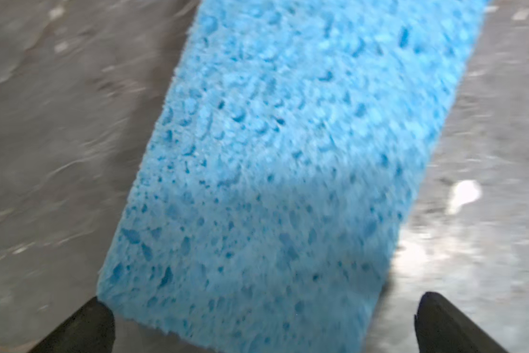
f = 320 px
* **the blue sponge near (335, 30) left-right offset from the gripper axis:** right: 1.9 cm
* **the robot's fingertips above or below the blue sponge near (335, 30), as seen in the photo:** below
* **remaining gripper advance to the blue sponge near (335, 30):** 2.8 cm
